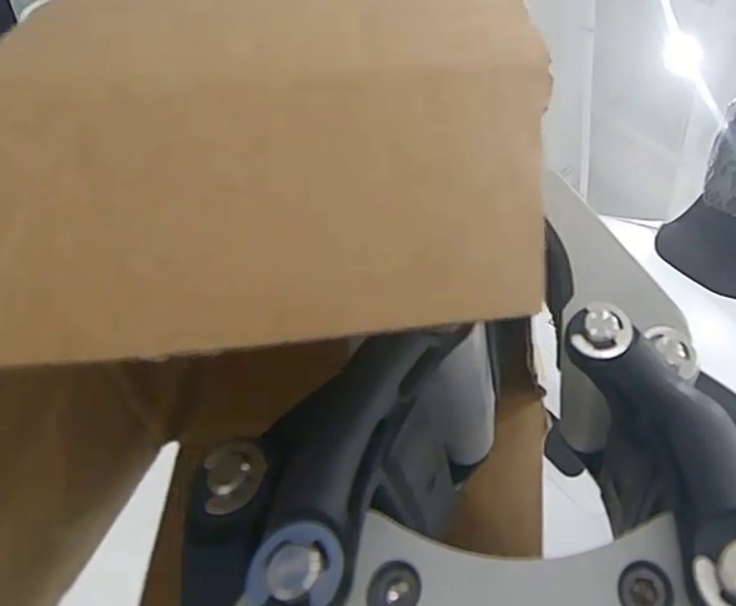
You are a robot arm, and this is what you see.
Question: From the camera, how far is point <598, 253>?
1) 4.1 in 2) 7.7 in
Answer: 1) 4.1 in

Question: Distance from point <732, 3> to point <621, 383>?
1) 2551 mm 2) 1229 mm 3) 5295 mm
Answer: 3) 5295 mm

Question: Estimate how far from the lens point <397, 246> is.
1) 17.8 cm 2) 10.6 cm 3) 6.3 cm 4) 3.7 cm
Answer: 3) 6.3 cm

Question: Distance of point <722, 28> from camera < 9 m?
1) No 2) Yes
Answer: 2) Yes

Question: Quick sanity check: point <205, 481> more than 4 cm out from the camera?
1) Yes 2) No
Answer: 1) Yes

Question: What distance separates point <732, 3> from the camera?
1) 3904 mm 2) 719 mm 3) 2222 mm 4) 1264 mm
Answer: 1) 3904 mm

